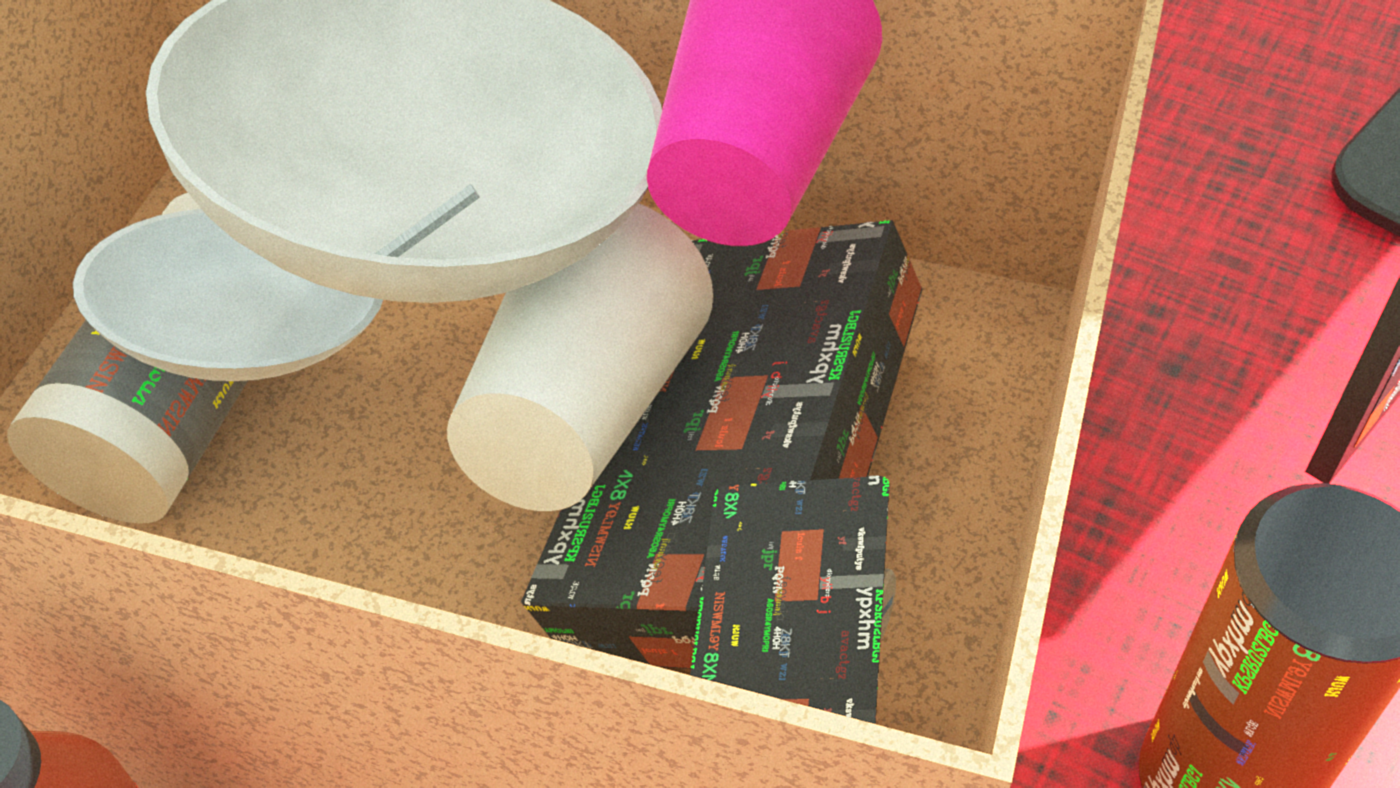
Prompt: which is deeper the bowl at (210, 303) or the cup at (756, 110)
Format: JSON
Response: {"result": "bowl"}

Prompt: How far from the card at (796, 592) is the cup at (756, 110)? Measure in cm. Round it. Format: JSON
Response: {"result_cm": 14}

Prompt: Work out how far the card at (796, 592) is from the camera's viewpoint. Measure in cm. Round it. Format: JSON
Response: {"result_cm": 45}

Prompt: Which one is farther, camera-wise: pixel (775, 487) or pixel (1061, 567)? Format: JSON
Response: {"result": "pixel (1061, 567)"}

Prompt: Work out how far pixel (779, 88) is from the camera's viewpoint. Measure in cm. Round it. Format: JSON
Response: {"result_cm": 46}

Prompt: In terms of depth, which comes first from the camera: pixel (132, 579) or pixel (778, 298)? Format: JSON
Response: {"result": "pixel (132, 579)"}

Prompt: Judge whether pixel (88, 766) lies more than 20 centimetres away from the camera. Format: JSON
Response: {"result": true}

